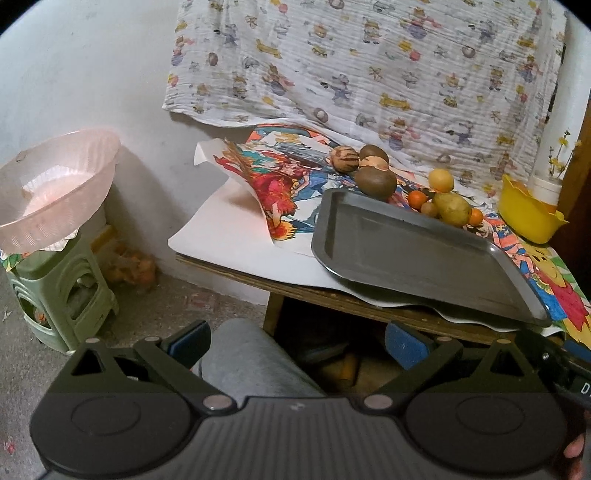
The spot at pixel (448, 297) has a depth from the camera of 8 in.
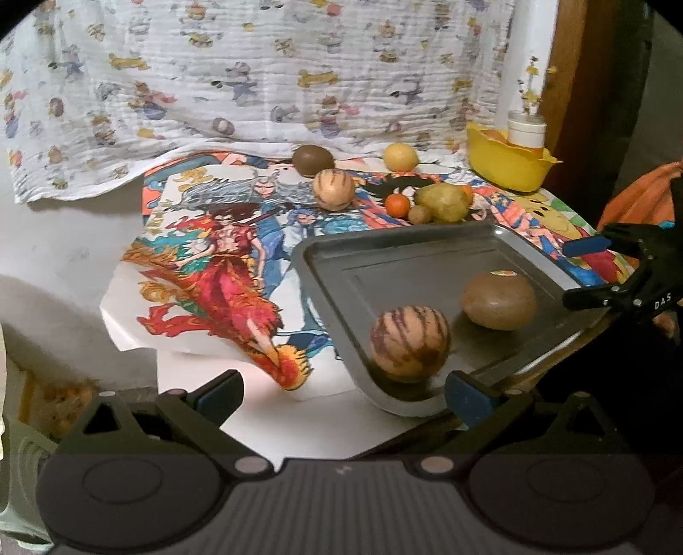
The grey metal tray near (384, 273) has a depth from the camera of 12 in.
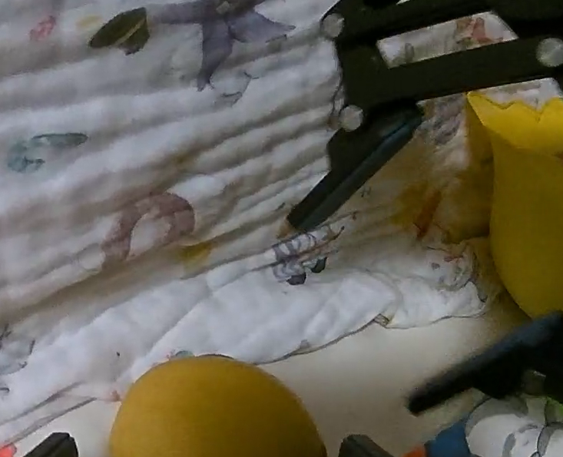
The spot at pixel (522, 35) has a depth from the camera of 5 in.
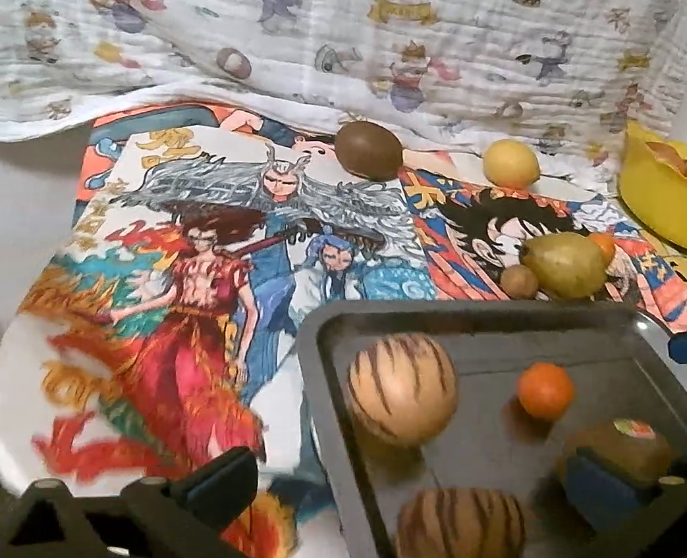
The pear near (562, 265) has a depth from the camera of 13 in.
